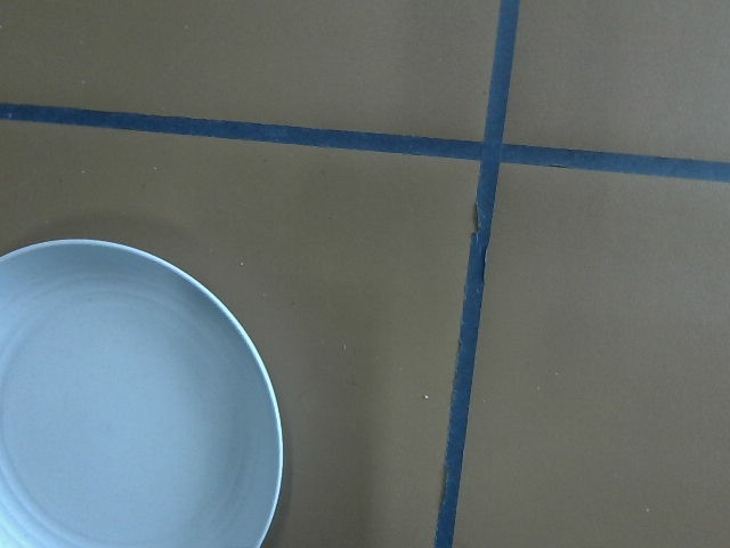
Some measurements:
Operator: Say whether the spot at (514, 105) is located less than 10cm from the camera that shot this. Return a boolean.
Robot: false
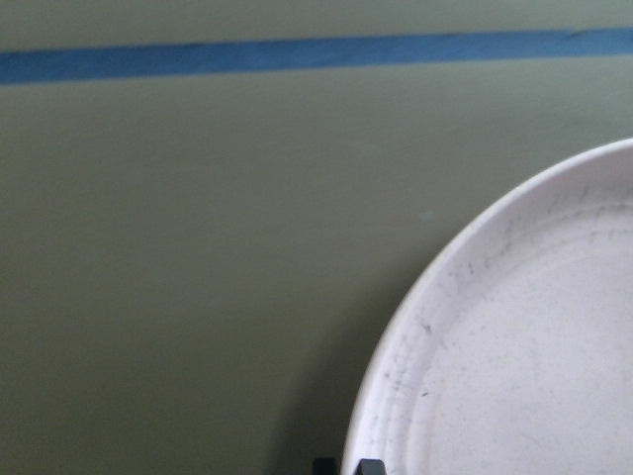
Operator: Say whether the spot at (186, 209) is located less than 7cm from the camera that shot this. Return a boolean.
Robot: false
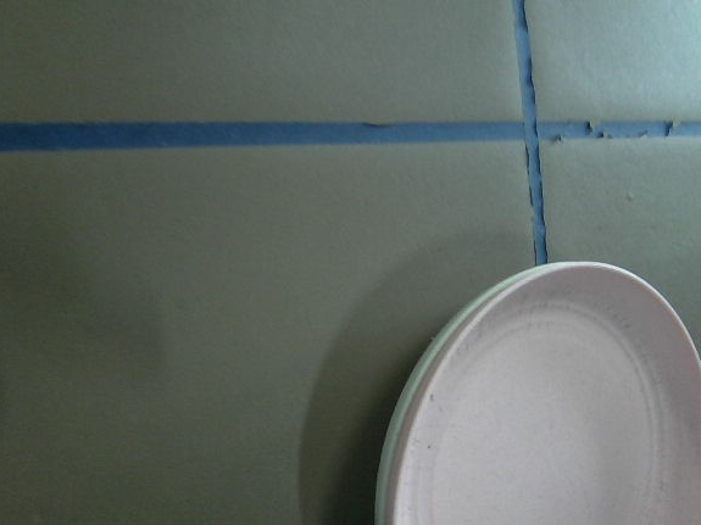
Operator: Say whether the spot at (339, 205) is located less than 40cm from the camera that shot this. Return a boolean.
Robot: true
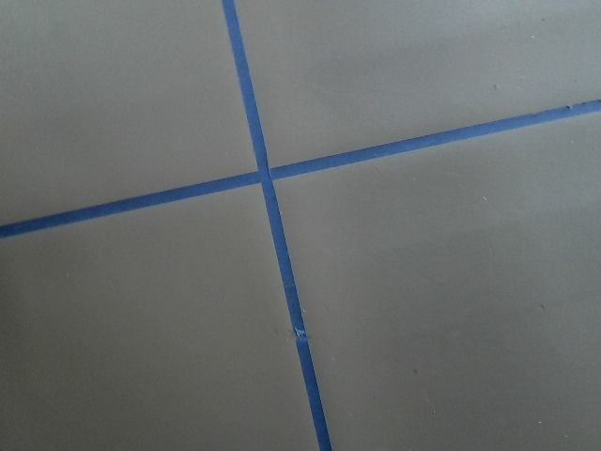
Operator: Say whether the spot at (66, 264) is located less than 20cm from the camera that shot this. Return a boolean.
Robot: false
